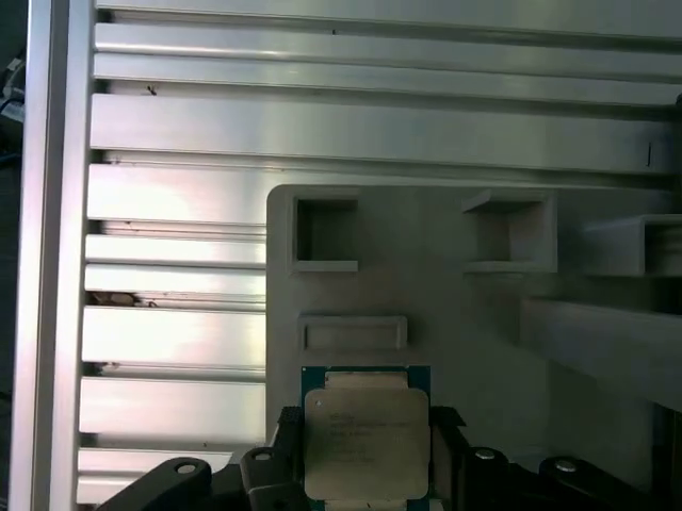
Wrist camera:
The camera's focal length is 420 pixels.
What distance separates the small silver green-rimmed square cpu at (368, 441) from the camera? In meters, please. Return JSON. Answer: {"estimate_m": 0.145}
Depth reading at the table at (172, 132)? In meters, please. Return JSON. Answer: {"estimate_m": 0.236}
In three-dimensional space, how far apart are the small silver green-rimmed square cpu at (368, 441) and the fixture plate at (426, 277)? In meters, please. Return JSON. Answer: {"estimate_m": 0.109}
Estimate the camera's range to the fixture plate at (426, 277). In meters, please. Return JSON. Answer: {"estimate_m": 0.232}
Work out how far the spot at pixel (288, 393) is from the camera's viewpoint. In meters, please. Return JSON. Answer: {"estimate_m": 0.229}
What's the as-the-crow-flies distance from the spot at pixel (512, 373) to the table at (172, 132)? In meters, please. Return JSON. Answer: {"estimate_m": 0.233}
